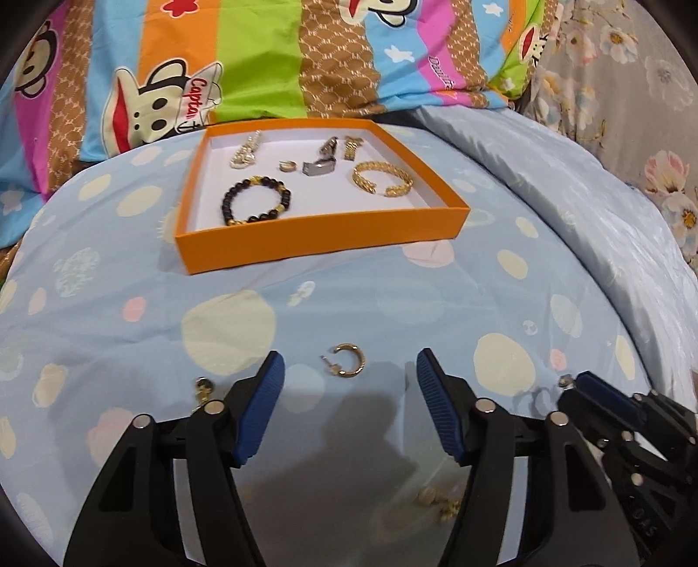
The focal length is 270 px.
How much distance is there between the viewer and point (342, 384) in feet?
0.411

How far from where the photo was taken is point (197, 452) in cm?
5.1

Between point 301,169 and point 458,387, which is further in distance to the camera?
point 301,169

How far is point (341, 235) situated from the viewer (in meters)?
0.167

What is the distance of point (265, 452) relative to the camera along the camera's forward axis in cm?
9.9

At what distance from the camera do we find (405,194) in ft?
0.795

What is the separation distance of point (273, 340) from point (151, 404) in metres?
0.078

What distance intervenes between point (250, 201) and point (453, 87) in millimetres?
548

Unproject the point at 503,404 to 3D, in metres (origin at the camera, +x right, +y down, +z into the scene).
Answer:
(0.089, 0.070, 0.125)

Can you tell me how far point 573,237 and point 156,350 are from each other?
0.408 m

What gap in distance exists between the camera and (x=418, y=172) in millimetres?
240

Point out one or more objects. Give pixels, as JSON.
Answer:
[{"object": "small gold hoop earring", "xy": [347, 361]}]

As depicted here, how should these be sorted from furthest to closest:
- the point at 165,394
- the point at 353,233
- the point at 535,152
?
1. the point at 535,152
2. the point at 353,233
3. the point at 165,394

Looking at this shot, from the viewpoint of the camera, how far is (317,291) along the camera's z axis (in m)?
0.157

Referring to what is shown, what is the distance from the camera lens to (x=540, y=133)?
0.565m

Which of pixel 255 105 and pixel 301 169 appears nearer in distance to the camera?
pixel 301 169

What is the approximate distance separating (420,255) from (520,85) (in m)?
0.982

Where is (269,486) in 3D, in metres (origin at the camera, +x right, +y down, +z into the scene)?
(-0.035, 0.089, 0.089)
